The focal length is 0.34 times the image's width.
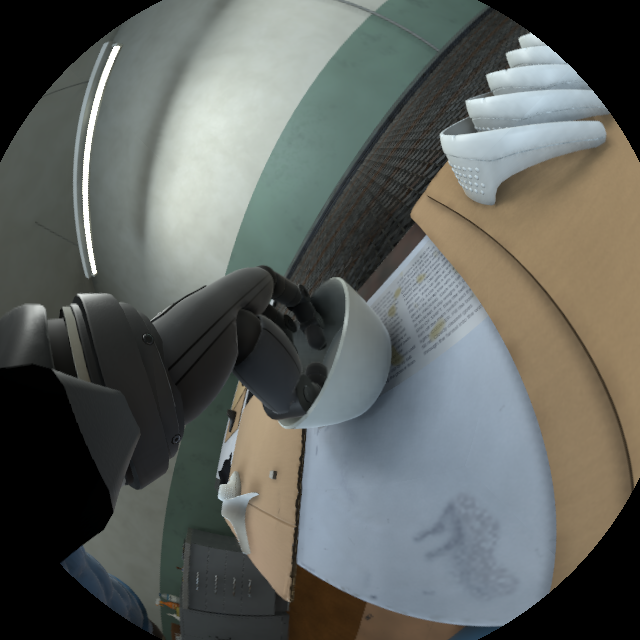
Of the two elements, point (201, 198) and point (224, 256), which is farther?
point (224, 256)

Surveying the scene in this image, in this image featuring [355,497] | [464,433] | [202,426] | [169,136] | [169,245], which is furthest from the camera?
[202,426]

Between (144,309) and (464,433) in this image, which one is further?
(144,309)

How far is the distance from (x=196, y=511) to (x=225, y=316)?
2.356m

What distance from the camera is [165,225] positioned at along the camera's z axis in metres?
1.075

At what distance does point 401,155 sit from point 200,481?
250.9 cm

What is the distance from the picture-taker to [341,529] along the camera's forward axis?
0.098 meters

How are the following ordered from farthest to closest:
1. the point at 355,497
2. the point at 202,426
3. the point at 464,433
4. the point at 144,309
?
1. the point at 202,426
2. the point at 144,309
3. the point at 355,497
4. the point at 464,433

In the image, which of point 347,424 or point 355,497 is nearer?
point 355,497

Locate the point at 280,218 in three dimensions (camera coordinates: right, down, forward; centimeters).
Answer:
(-21.9, -56.3, 108.8)

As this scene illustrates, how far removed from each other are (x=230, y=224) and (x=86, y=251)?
2.963ft

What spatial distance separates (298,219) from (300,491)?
1180 millimetres

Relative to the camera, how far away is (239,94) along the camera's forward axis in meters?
0.573

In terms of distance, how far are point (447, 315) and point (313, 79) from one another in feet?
3.911

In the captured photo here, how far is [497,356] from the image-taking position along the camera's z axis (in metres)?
0.072

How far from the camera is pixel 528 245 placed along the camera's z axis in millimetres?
58

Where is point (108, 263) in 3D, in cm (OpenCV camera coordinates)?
(-194.4, -51.9, 124.0)

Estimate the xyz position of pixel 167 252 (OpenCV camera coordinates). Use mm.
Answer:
(-1096, -485, 1222)

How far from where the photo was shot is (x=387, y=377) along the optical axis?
0.137m

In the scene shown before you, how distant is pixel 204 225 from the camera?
1.103m

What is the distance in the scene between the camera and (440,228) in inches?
5.03

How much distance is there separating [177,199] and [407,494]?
4.966 feet

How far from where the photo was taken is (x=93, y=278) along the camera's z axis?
4.411 ft
